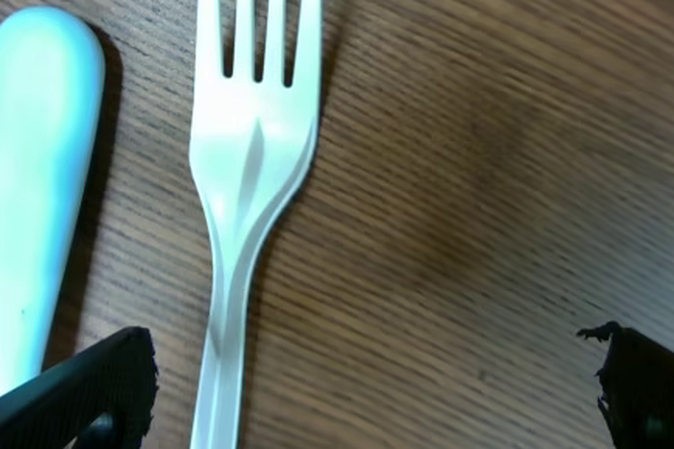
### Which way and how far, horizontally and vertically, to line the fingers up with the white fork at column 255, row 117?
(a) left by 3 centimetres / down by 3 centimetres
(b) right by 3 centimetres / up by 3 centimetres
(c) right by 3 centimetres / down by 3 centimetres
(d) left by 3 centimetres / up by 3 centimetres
(d) left by 3 centimetres / up by 3 centimetres

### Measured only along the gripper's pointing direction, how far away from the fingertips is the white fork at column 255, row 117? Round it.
3 centimetres.

